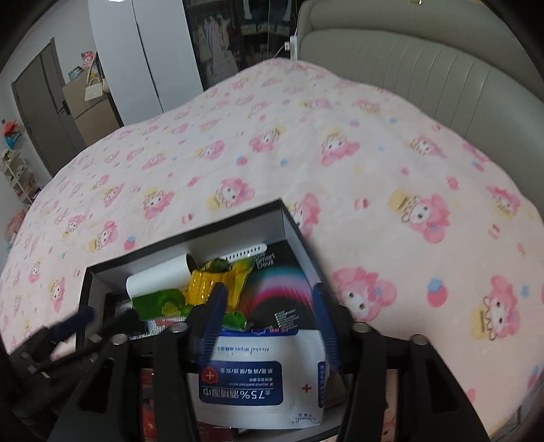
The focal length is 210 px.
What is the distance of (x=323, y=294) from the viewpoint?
0.100 m

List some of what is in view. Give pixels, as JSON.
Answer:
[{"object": "grey padded headboard", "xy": [441, 68]}]

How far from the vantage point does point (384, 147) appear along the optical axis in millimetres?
330

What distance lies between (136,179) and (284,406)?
600 mm

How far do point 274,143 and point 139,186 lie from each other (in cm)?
35.9

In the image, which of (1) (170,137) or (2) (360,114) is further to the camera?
(1) (170,137)

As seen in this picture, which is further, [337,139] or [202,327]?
[337,139]

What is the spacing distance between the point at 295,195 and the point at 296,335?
0.241 metres

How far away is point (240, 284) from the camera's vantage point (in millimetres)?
214

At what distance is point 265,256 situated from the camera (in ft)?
0.884

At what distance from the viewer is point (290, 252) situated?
0.271 metres

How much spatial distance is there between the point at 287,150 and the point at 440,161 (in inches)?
12.40

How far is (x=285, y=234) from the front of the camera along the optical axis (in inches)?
11.05

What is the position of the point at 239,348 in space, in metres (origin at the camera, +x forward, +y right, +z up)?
(0.165, -0.027, -0.103)

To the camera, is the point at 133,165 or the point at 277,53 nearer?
the point at 133,165

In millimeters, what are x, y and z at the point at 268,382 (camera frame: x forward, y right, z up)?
(147, -1, -129)

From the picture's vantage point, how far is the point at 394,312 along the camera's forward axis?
18.8cm

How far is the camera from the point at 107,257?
0.330m
